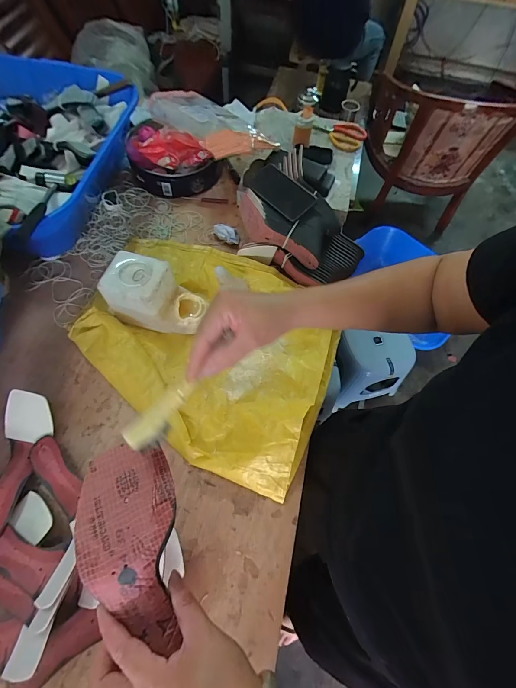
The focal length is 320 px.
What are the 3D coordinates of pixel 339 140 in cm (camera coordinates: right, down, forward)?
(24.2, -60.4, 96.1)

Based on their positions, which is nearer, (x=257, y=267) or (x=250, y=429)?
(x=250, y=429)

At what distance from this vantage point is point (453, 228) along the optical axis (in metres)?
1.794

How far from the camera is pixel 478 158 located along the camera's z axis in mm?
1377

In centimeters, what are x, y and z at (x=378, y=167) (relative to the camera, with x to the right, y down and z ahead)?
(60.8, -89.1, 163.0)

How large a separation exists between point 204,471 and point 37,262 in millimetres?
653

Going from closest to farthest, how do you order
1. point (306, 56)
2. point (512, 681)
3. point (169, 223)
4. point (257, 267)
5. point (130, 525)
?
point (512, 681), point (130, 525), point (257, 267), point (169, 223), point (306, 56)

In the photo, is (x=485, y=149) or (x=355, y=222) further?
(x=355, y=222)

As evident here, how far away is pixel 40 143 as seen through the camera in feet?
2.514

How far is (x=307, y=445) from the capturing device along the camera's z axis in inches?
24.25

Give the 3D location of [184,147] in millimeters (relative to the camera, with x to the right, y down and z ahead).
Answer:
(-177, -470, 775)

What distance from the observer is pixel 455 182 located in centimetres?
150.9

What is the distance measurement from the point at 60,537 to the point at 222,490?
271 mm

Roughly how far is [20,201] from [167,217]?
1.078ft

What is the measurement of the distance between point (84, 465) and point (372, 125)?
5.558ft

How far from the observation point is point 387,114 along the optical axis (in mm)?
1433

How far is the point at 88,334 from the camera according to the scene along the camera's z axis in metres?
0.671

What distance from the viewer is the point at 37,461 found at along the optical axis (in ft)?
1.892

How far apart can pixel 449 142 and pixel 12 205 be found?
1523 millimetres

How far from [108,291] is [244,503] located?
18.92 inches

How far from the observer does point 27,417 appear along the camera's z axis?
59.1 centimetres

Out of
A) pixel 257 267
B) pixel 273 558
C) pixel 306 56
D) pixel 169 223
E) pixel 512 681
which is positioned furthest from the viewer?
pixel 306 56

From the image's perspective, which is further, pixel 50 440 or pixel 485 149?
pixel 485 149
